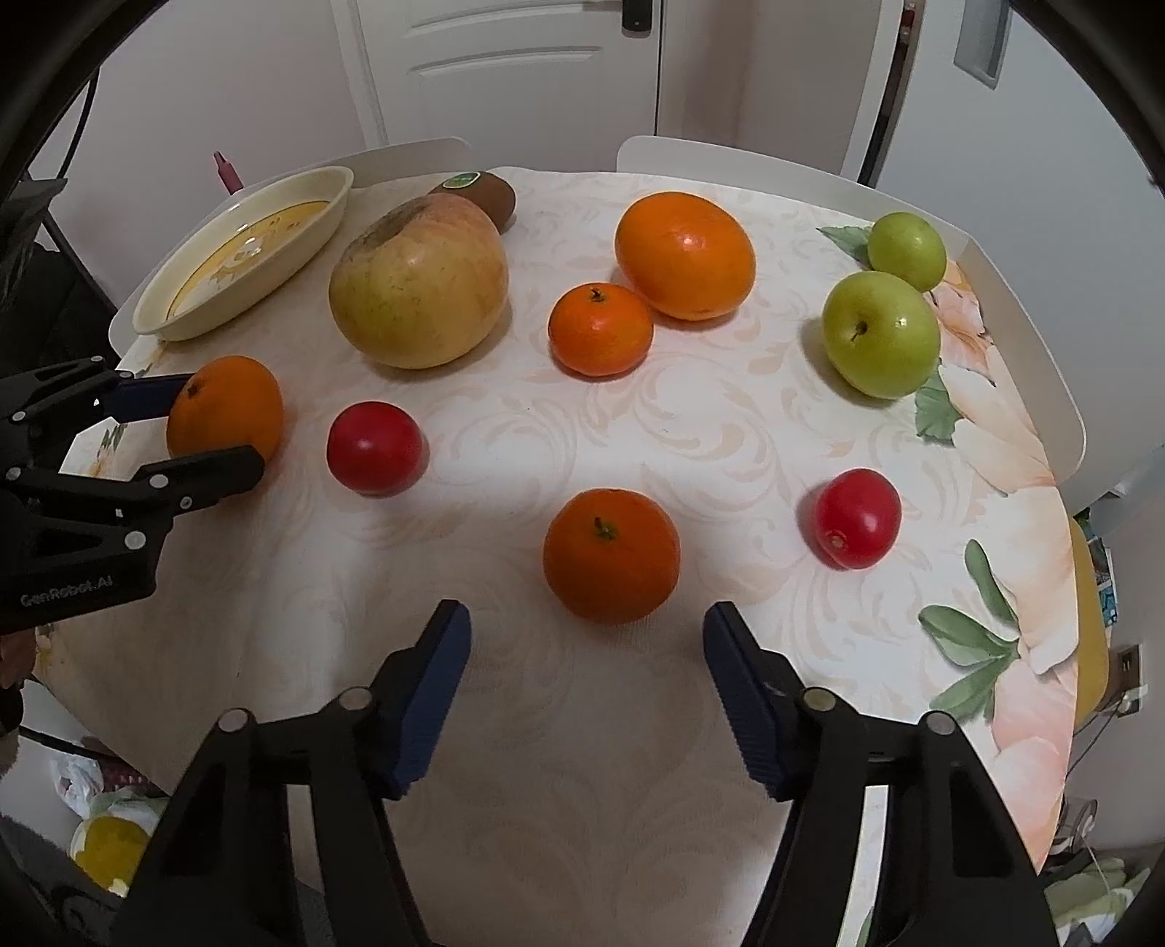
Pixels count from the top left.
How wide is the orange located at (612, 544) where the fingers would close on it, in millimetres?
34

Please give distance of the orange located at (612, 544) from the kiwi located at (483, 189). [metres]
0.201

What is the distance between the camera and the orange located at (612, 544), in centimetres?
10.2

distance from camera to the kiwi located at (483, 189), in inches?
7.4

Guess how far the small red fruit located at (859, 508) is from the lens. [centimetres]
11.2

